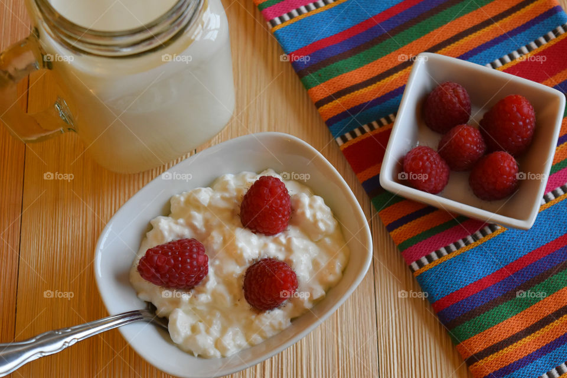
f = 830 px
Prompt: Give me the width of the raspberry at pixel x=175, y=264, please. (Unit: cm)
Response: 1.6 cm

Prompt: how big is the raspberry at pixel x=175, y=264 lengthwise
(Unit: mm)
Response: 24 mm

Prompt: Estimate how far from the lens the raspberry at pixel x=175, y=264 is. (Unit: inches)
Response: 10.9 in

